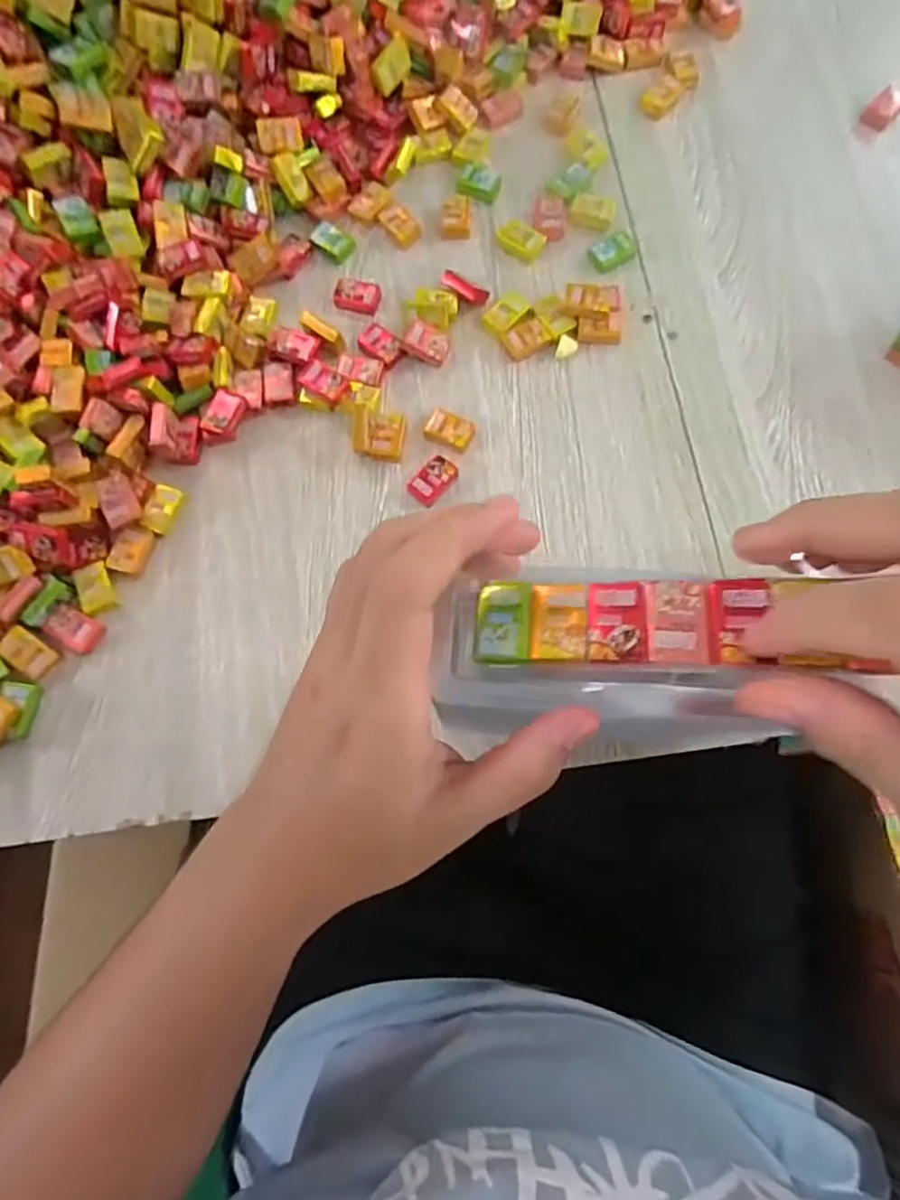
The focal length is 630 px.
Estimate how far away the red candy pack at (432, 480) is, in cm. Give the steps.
Edge pixels: (451, 459), (413, 499)
Physical size ≈ 3.0 cm
Apparent size = √((451 - 413)² + (499 - 459)²) = 55 px
Distance = focal length × physical size / apparent size = 630 × 3.0 / 55 = 34.4 cm
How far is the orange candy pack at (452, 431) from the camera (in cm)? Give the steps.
Edge pixels: (427, 420), (473, 441)
Physical size ≈ 2.8 cm
Apparent size = √((473 - 427)² + (441 - 420)²) = 51 px
Distance = focal length × physical size / apparent size = 630 × 2.8 / 51 = 34.6 cm
